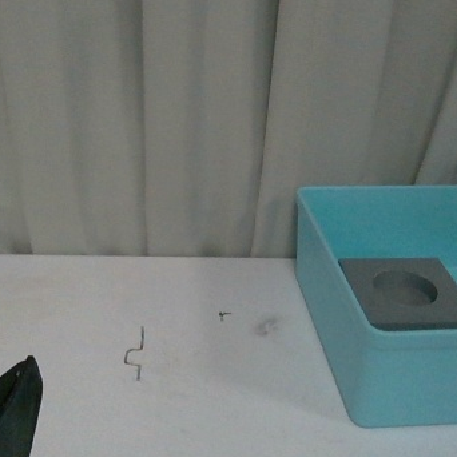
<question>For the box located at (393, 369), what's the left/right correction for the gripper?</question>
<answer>12.7cm to the right.</answer>
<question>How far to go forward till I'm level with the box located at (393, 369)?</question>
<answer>Roughly 20.4cm.</answer>
